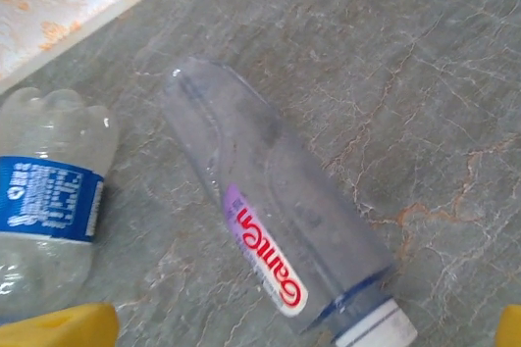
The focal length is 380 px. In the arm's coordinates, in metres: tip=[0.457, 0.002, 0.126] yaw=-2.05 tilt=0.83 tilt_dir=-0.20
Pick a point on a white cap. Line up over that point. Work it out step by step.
White cap: pixel (377, 339)
Where the gripper would land: (356, 319)
Error right in the picture: about 0.008 m
Error up in the picture: about -0.008 m
Picture right, in the arm's axes = (cos(yaw), sin(yaw)) = (cos(-2.05), sin(-2.05)) = (-0.461, -0.887)
Picture up, in the arm's axes = (-sin(yaw), cos(yaw)) = (0.887, -0.461)
Move = error right * picture right + error up * picture up = 0.008 * (-0.461, -0.887) + (-0.008) * (0.887, -0.461) = (-0.011, -0.003) m
New position = tip + move = (0.457, 0.002) + (-0.011, -0.003) = (0.446, -0.001) m
Length of the move = sqrt((-0.011)^2 + (-0.003)^2) = 0.011 m
Lined up to begin with (within 0.02 m)? 0.011 < 0.02, so yes
